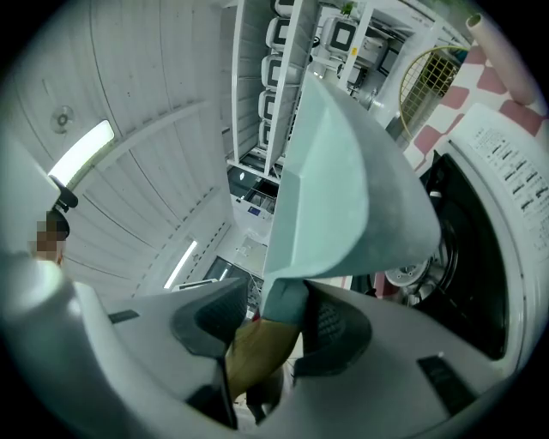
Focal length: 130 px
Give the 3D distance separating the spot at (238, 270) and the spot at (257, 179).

383.8 cm

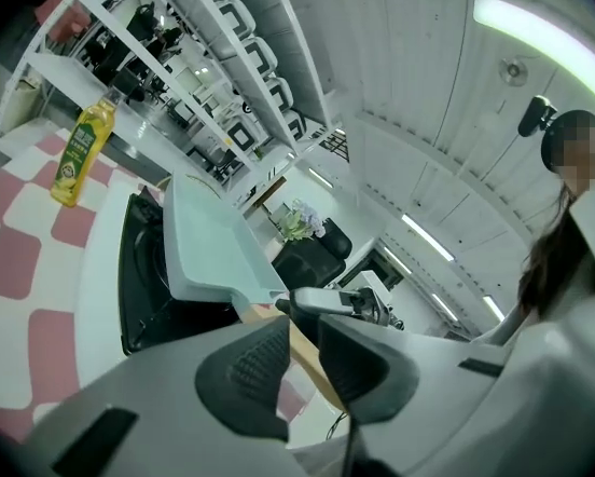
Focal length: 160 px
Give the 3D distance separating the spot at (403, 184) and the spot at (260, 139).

256.1 cm

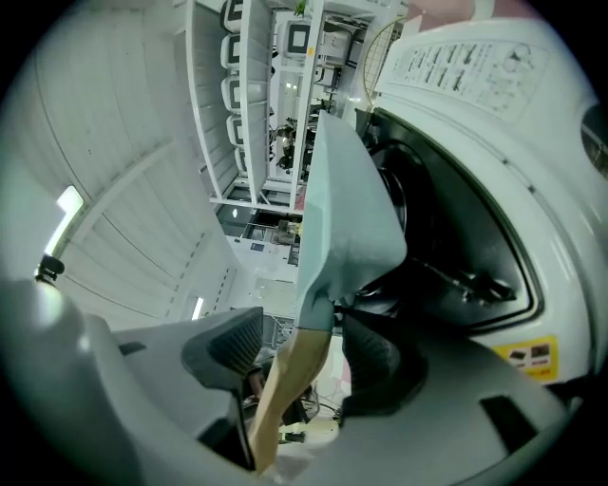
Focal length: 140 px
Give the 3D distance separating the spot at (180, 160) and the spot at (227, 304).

383.3 cm

